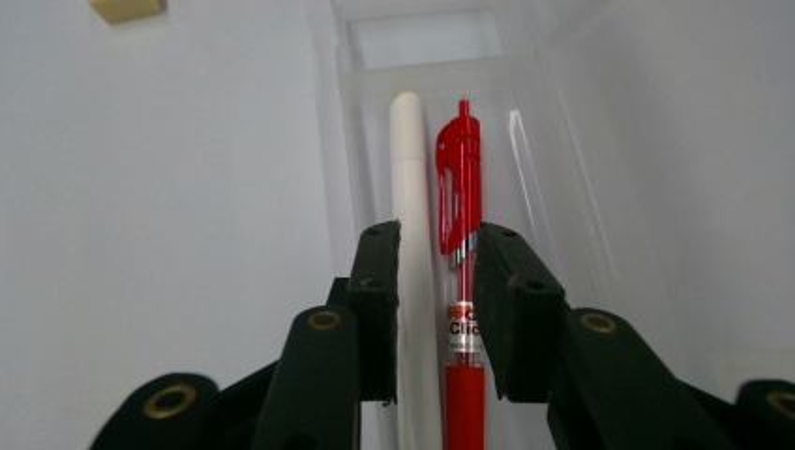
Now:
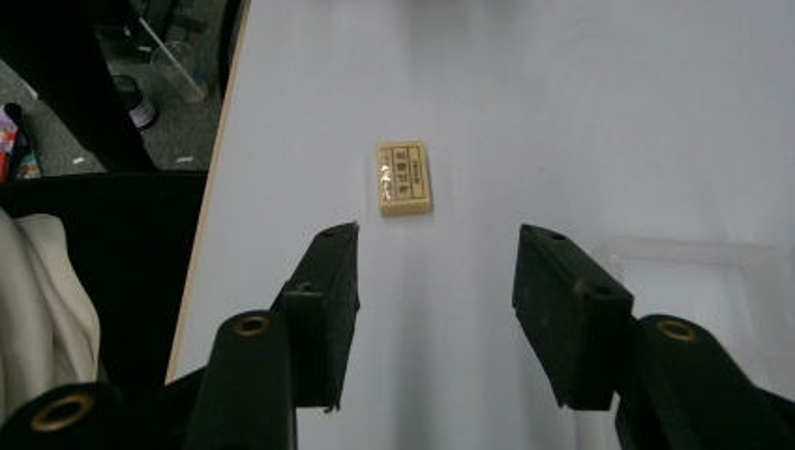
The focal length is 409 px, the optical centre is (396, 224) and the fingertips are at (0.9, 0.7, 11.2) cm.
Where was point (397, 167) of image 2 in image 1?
out of view
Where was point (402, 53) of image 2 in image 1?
out of view
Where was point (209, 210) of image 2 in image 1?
out of view
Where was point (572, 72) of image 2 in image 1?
out of view
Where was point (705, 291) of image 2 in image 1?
[456, 36]
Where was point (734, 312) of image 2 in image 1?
[484, 50]
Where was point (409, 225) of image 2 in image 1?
[141, 29]
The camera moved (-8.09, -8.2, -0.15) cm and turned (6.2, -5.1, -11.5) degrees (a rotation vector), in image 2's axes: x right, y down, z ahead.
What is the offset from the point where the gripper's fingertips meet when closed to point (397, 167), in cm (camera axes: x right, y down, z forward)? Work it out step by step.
Match in image 1: out of view, so can't triangulate
Estimated depth ≈ 18.7 cm
Right of the camera = (x − centre x) × depth ÷ focal length = (397 − 396) × 18.7 ÷ 409 = 0.0 cm
Down from the camera = (y − centre y) × depth ÷ focal length = (167 − 224) × 18.7 ÷ 409 = -2.6 cm
From the fingertips = (right, down, depth) − fingertips = (0.0, -2.6, 18.7) − (0.9, 0.7, 11.2) = (-0.9, -3.3, 7.5) cm
Is that point where the fingertips would close? no
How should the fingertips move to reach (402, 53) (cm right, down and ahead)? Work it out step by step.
Match in image 1: out of view, so can't triangulate
Estimated depth ≈ 23.0 cm
Right of the camera = (x − centre x) × depth ÷ focal length = (402 − 396) × 23.0 ÷ 409 = 0.3 cm
Down from the camera = (y − centre y) × depth ÷ focal length = (53 − 224) × 23.0 ÷ 409 = -9.6 cm
From the fingertips = (right, down, depth) − fingertips = (0.3, -9.6, 23.0) − (0.9, 0.7, 11.2) = (-0.6, -10.3, 11.8) cm
Is that point where the fingertips would close? no
